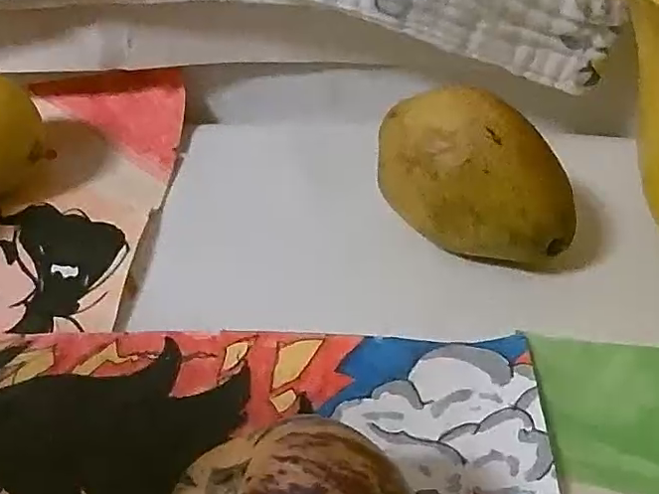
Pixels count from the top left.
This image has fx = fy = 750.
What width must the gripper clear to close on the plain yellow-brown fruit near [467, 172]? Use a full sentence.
The real-world width of the plain yellow-brown fruit near [467, 172] is close to 7.1 cm.
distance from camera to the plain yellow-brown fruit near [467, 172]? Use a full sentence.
Seen from the camera, the plain yellow-brown fruit near [467, 172] lies at a depth of 22.0 cm.
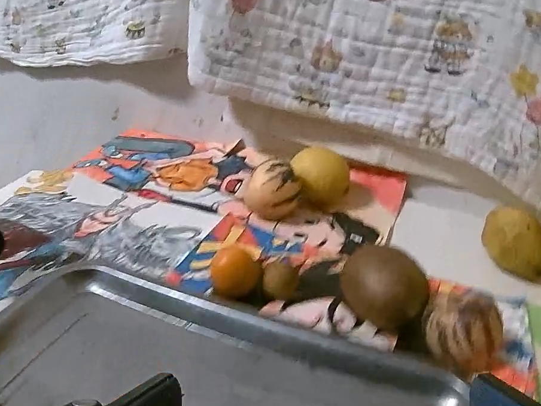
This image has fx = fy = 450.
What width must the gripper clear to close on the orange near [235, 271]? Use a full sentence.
The real-world width of the orange near [235, 271] is close to 3.4 cm.
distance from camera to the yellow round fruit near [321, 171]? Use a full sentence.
Seen from the camera, the yellow round fruit near [321, 171] lies at a depth of 42.0 cm.
